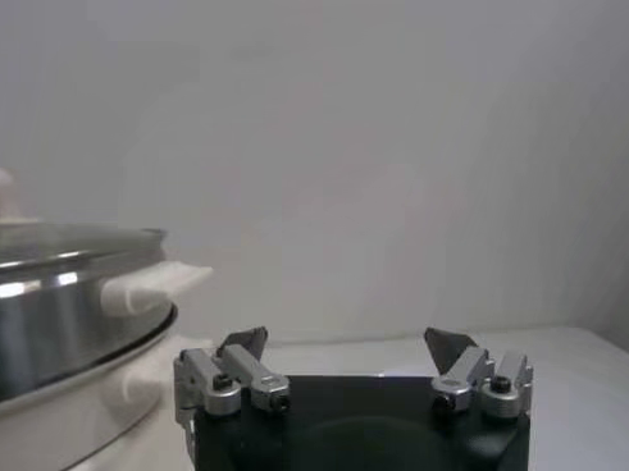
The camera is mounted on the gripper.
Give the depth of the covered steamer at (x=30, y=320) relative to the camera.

236 mm

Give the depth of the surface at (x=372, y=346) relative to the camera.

643 mm

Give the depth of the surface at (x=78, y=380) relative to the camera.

256 mm

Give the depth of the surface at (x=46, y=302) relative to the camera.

243 mm

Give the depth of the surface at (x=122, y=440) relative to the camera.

289 mm

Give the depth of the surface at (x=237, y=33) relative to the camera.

618 mm

